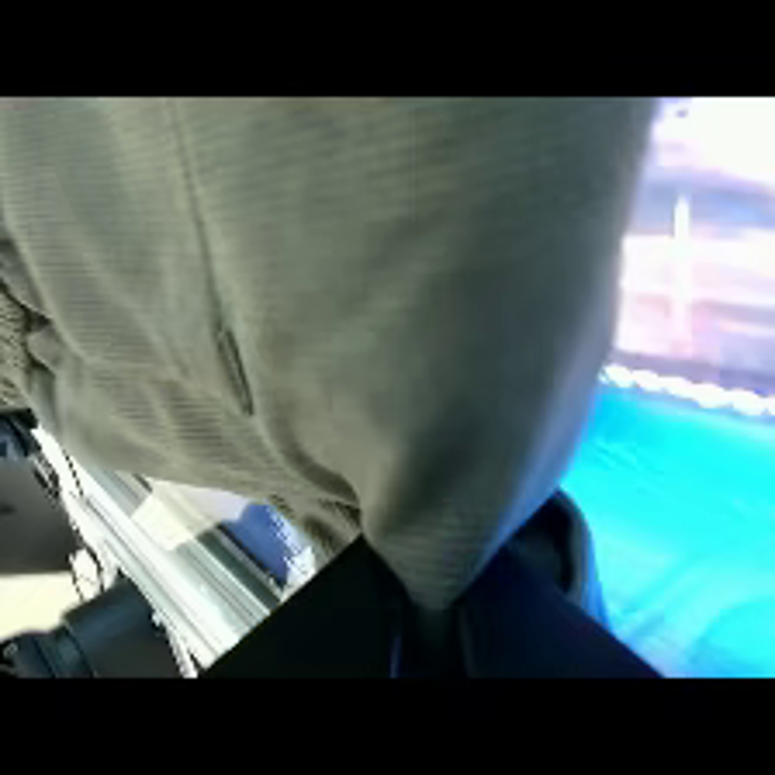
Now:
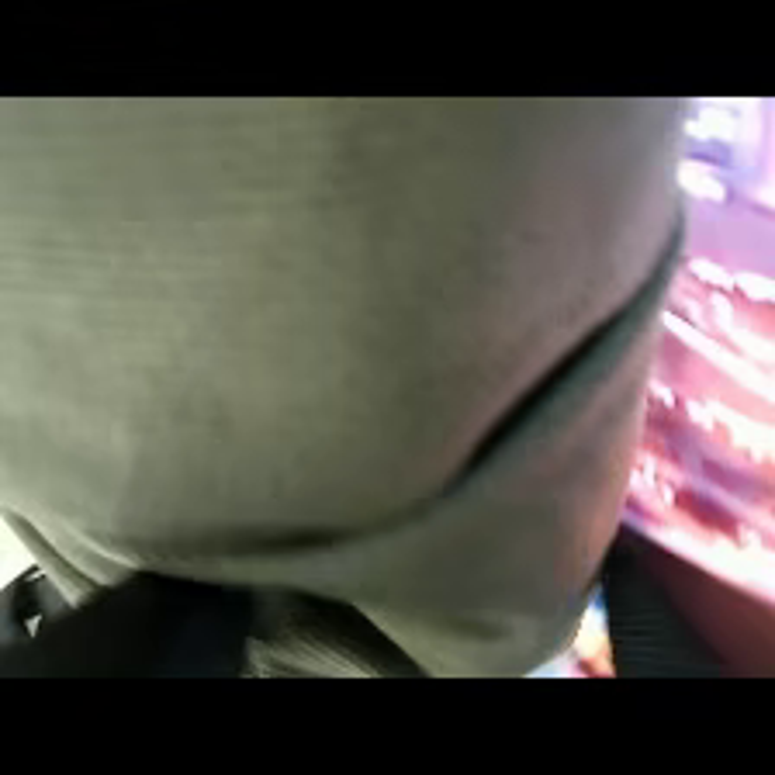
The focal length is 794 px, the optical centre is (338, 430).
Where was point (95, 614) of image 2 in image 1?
on the gripper
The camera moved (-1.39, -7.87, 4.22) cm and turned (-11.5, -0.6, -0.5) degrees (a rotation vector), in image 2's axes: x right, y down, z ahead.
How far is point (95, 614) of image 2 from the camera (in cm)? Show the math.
Match in image 1: it moves with the camera, so can't triangulate
Estimated depth: about 11.5 cm
